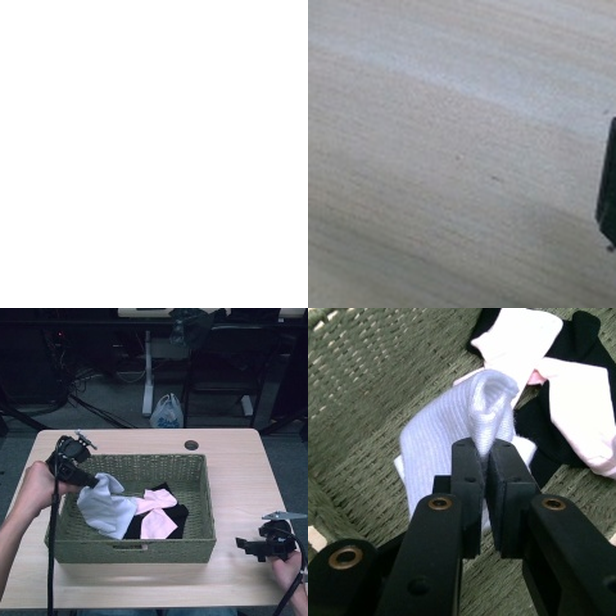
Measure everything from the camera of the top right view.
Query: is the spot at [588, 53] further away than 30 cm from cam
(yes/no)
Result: no
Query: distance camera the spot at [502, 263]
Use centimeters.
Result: 12.4
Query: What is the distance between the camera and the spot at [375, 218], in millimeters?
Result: 126
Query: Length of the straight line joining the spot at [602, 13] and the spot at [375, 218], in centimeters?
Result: 8.0
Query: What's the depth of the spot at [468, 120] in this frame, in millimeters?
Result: 134
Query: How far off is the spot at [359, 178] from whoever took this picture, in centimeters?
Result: 12.9
